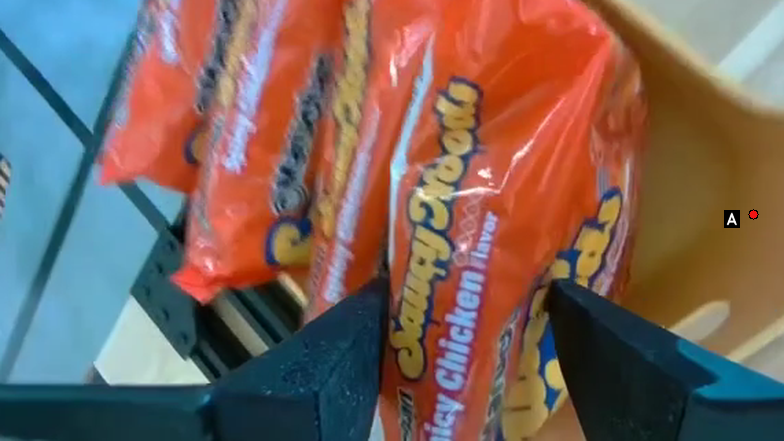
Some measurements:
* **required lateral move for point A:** Right
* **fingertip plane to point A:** 5.7cm
